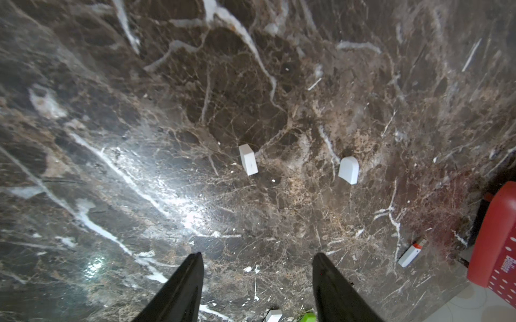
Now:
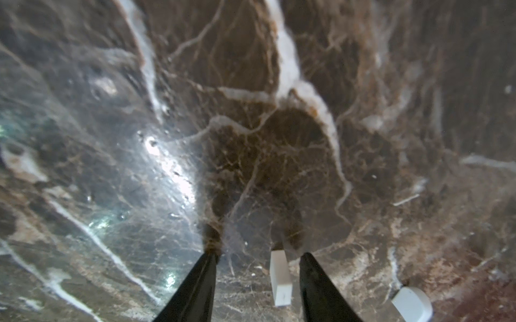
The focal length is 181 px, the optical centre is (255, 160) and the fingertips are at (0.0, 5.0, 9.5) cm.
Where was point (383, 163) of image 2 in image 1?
[289, 58]
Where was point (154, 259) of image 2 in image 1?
[156, 172]
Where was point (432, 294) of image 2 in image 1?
[364, 163]
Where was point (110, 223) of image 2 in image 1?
[117, 145]
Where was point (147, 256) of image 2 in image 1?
[150, 171]
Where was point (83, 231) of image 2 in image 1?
[98, 156]
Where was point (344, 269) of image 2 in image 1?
[295, 153]
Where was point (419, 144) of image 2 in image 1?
[306, 39]
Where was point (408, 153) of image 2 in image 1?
[302, 47]
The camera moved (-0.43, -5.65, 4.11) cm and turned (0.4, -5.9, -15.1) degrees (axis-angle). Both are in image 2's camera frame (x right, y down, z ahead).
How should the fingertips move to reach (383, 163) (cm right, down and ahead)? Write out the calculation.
Match in image 1: (289, 58)
Lens distortion: small, but non-square pixels can throw off triangulation
Depth by eye ≈ 8.0 cm
Right of the camera = (x − centre x) × depth / focal length = (383 − 255) × 8.0 / 181 = 5.7 cm
Down from the camera = (y − centre y) × depth / focal length = (163 − 160) × 8.0 / 181 = 0.1 cm
From the fingertips = (right, down, depth) − fingertips = (5.7, 0.1, 8.0) − (0.0, 5.0, 9.5) = (5.7, -4.9, -1.5) cm
Between the fingers? no
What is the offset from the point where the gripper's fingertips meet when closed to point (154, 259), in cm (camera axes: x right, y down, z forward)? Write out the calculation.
Match in image 1: (156, 172)
Lens distortion: small
Without the rotation = (156, 172) rotated by (-0.4, 5.9, 15.1) degrees = (179, 150)
Disparity in y = 150 − 259 = -109 px
Pixels from centre = 150 − 160 = -10 px
Depth = (focal length × move down − pixels from centre × move ahead) / disparity = (181 × (-5.65) − (-10) × 4.11) / (-109) = (-1022.65 − (-41.1)) / (-109) = -981.55 / (-109) = 9.0 cm
Right of the camera ≈ -5.0 cm
Down from the camera ≈ 4.6 cm
From the fingertips = (right, down, depth) − fingertips = (-5.0, 4.6, 9.0) − (0.0, 5.0, 9.5) = (-5.0, -0.4, -0.5) cm
Between the fingers? no
